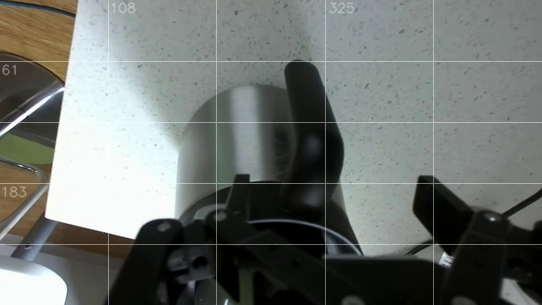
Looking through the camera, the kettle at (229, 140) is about 237 millimetres away.
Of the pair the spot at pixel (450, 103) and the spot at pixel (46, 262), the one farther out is the spot at pixel (46, 262).
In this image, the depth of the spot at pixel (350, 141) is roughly 347 millimetres.
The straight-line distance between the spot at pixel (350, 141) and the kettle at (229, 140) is 163 millimetres.
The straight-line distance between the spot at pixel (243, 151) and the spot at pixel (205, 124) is 67 millimetres.
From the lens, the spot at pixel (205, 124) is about 273 millimetres away.
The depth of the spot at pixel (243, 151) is 224 millimetres.
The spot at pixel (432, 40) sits 291 millimetres from the camera.
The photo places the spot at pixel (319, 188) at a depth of 166 millimetres.
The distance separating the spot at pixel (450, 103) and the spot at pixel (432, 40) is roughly 77 millimetres.
